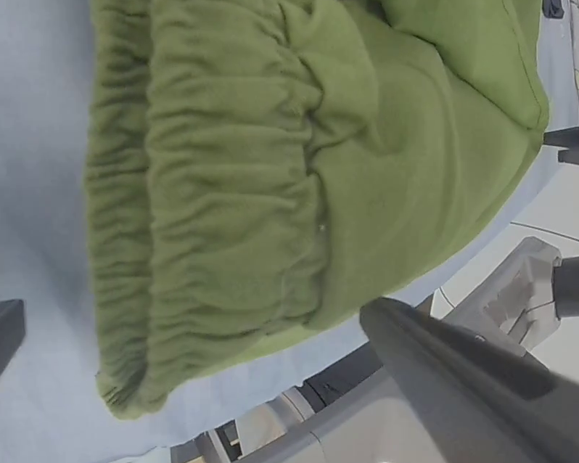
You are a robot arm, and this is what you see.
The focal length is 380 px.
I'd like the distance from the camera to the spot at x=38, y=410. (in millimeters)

107 millimetres.

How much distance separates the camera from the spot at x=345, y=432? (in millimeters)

240 millimetres.

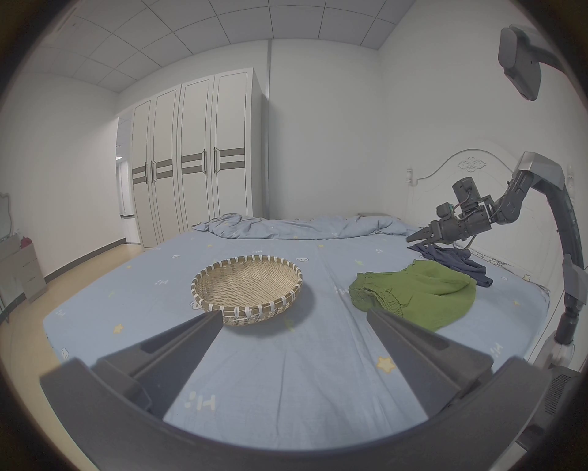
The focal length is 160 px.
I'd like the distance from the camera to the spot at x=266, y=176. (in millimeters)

1800 millimetres.

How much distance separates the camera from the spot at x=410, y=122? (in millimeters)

1158 millimetres.

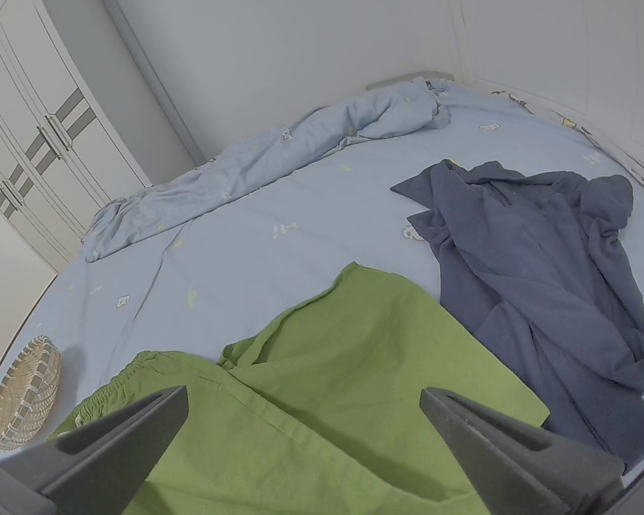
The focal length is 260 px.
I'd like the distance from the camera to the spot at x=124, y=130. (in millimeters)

975 millimetres.

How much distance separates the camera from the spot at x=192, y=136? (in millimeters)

1444 millimetres.

